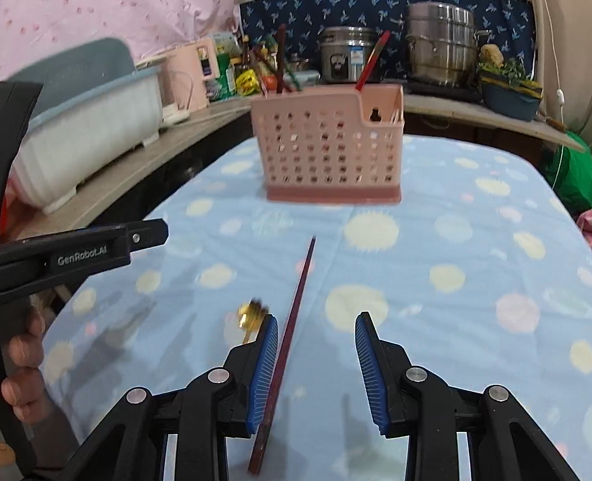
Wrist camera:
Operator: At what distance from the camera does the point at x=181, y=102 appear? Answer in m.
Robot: Approximately 0.755 metres.
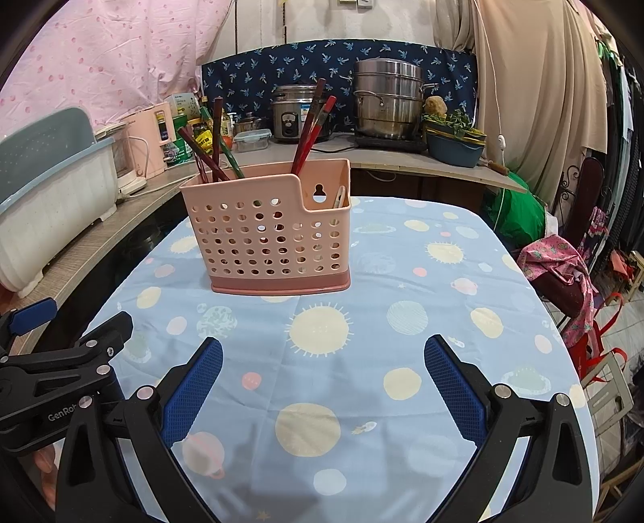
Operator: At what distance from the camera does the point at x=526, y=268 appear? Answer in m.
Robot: Approximately 0.756 metres.
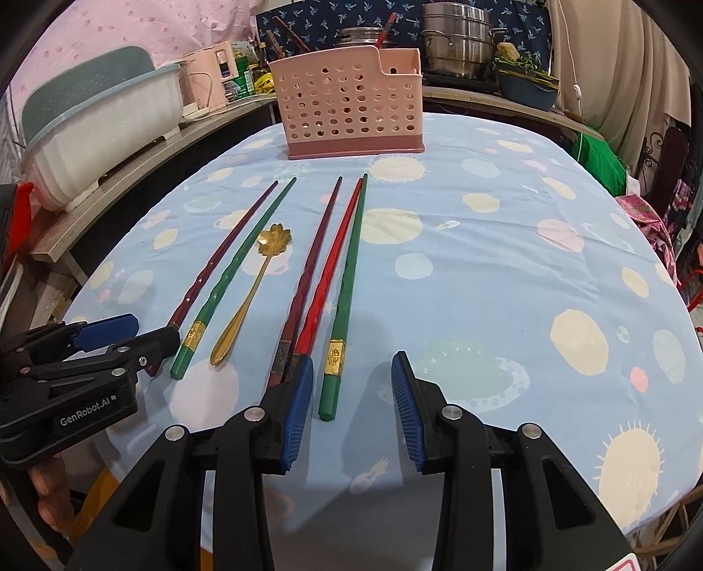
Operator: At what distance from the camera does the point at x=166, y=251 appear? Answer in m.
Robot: Approximately 0.223 metres.
